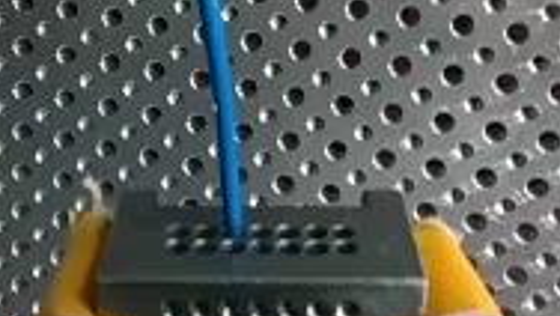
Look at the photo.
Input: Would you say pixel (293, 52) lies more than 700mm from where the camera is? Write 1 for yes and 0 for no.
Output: 0
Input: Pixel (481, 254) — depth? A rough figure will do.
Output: 377mm.
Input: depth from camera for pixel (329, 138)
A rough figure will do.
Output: 370mm.
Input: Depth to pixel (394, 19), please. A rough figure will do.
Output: 346mm.
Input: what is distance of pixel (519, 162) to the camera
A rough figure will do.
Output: 361mm.
